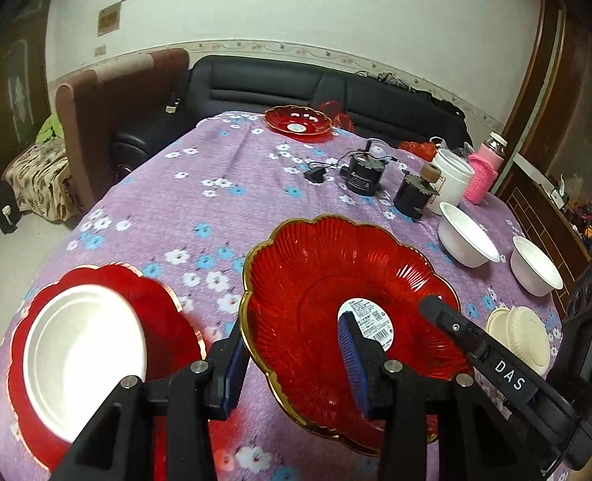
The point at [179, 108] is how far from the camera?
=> 48 inches
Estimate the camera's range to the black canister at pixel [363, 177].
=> 15 inches
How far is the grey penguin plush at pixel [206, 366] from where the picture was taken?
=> Not in the image
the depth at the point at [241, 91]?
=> 49 inches
